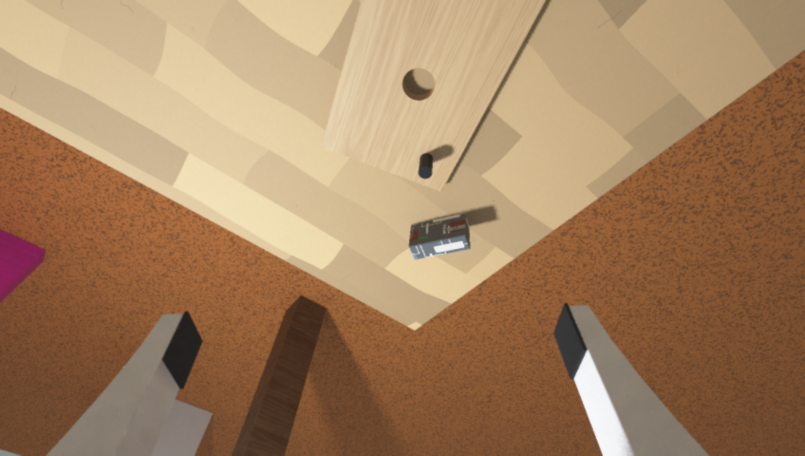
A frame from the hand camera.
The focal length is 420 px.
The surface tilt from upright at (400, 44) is 90 degrees.
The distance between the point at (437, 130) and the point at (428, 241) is 10.0 cm.
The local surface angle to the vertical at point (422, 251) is 90 degrees.
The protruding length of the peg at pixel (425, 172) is 2.1 cm.
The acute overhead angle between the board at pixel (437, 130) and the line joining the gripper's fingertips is 69 degrees.
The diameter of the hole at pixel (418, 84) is 2.4 cm.
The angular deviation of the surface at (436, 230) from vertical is 0 degrees.
